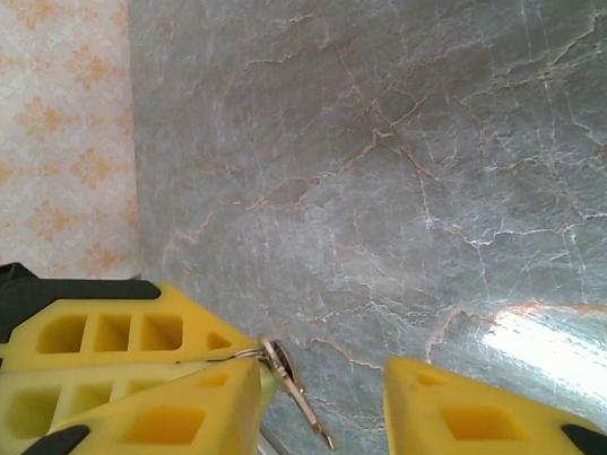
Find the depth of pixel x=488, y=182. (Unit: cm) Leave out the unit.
17.5

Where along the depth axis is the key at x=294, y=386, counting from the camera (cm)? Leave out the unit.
11.0

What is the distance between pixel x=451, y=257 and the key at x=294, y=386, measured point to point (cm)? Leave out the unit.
11.2

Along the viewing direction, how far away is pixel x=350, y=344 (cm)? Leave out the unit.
26.3

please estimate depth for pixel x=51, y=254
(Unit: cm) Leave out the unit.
65.7

